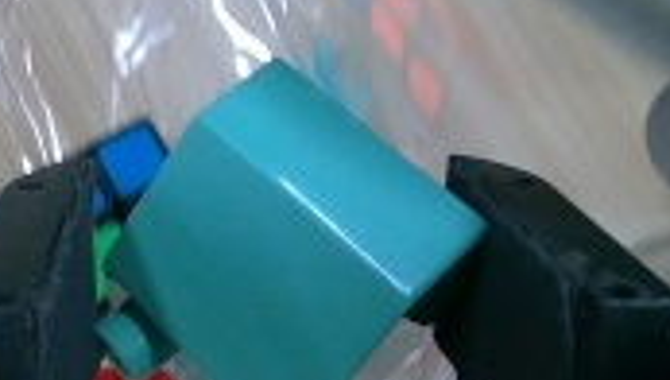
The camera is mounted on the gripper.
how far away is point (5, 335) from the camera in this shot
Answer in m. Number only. 0.065
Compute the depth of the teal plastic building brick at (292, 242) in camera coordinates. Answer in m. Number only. 0.085
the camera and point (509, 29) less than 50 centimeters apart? yes
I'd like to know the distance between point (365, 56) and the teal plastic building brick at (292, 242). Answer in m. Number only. 0.220
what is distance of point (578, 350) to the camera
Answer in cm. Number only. 7.4
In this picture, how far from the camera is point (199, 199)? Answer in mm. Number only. 88
